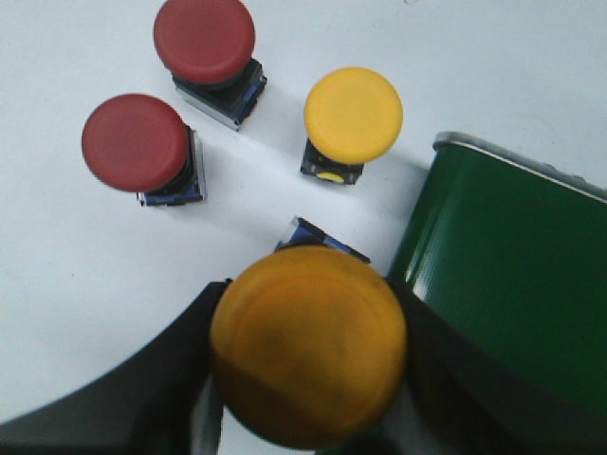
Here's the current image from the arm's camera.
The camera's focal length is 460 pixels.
* **the yellow button at (353,108) width estimate (cm):** 4
* **the red button at (136,141) width, estimated (cm):** 4
* **dist the red button at (136,141) to the yellow button at (353,108) (cm):** 8
